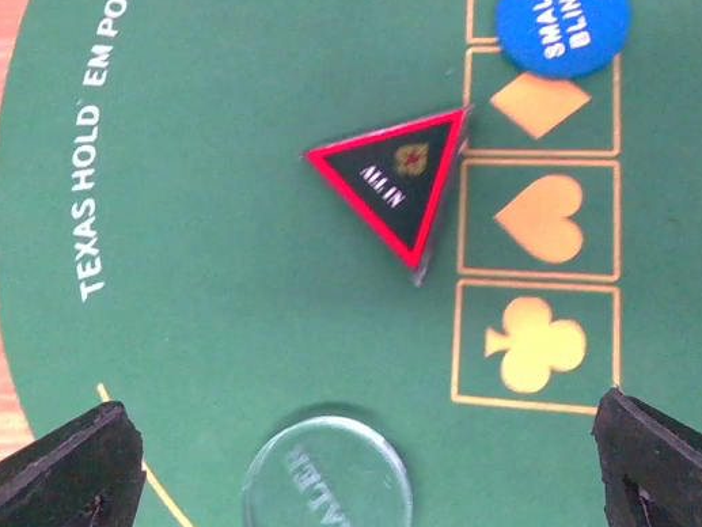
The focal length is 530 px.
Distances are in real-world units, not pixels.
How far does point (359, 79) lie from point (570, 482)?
168mm

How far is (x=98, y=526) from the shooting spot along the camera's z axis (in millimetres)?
85

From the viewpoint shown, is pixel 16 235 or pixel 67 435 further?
pixel 16 235

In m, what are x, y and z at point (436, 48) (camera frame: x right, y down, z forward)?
(0.034, -0.085, 0.206)

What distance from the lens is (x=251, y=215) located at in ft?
0.70

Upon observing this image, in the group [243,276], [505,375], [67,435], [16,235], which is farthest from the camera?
[16,235]

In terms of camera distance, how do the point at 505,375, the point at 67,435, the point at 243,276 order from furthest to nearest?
the point at 243,276 > the point at 505,375 > the point at 67,435

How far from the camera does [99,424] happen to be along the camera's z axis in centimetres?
8.4

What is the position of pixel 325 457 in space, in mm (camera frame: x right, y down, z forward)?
(-9, 70, 196)

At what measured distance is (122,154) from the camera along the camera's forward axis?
232mm

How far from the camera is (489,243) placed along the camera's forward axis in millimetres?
193

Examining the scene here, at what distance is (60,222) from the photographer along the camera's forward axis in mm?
234

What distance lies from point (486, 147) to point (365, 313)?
7.7 cm

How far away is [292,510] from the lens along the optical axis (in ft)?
0.64

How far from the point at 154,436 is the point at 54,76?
0.17 m

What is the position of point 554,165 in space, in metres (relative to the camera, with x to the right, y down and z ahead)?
(0.075, -0.036, 0.191)

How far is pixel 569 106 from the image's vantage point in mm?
192

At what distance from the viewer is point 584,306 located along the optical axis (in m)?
0.18

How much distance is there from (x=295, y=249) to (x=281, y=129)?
0.05 meters

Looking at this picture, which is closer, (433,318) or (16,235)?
(433,318)

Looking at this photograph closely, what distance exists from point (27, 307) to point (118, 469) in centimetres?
17.6

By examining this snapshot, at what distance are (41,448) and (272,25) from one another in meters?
0.20

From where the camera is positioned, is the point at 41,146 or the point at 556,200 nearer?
the point at 556,200
